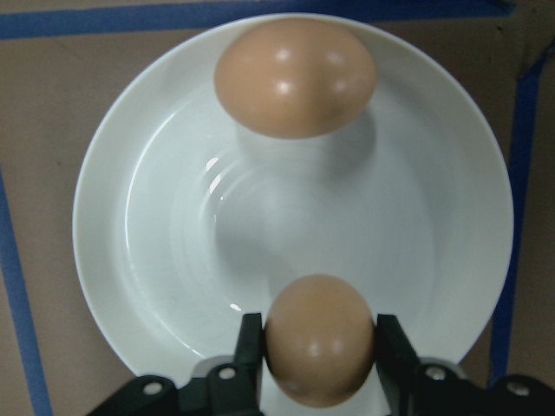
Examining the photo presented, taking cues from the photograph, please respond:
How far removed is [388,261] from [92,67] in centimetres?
15.6

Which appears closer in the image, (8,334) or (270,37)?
(270,37)

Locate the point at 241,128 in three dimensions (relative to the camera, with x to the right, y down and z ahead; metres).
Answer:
(-0.017, -0.034, 0.172)

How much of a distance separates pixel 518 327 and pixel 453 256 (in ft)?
0.189

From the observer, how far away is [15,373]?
0.205 m

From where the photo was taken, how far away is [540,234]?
19.0cm

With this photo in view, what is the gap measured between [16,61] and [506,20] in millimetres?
207

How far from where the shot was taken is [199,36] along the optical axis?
154 millimetres

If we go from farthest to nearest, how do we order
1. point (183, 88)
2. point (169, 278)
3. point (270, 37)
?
1. point (169, 278)
2. point (183, 88)
3. point (270, 37)

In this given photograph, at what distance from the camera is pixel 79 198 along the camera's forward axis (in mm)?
169

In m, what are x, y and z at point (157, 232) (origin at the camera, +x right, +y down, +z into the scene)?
(-0.056, 0.011, 0.183)

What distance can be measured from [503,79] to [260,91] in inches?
4.30

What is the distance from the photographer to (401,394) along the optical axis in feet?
0.363

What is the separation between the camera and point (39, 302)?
195mm

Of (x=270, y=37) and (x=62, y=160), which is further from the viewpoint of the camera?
(x=62, y=160)

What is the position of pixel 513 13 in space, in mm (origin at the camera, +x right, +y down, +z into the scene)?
(97, -82, 167)

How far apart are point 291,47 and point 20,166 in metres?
0.133

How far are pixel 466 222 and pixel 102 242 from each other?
163mm

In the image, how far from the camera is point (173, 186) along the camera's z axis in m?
0.178

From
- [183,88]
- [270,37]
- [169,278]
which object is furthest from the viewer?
[169,278]

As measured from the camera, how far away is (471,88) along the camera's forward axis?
0.174 m

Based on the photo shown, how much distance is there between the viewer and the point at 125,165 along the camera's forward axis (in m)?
0.172
